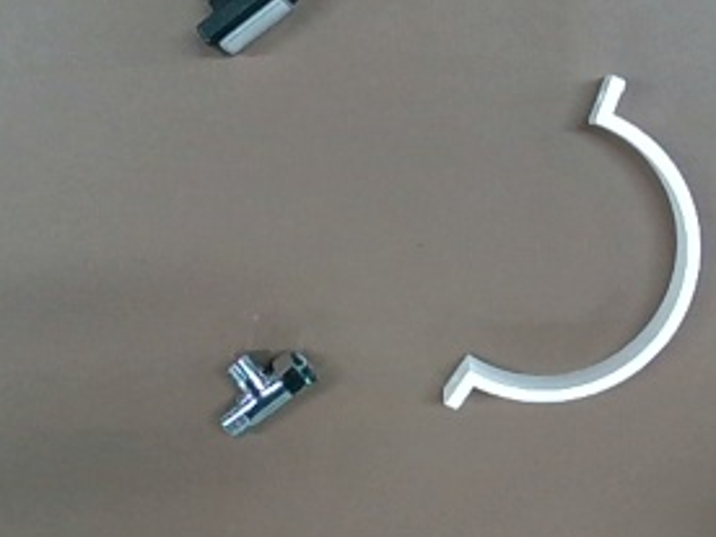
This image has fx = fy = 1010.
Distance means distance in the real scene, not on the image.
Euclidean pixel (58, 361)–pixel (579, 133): 317 millimeters
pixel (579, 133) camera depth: 536 millimeters
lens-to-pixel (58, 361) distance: 575 millimeters
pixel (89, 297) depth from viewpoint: 568 millimeters
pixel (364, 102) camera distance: 541 millimeters
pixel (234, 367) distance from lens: 552 millimeters
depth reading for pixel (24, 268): 567 millimeters
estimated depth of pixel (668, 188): 529 millimeters
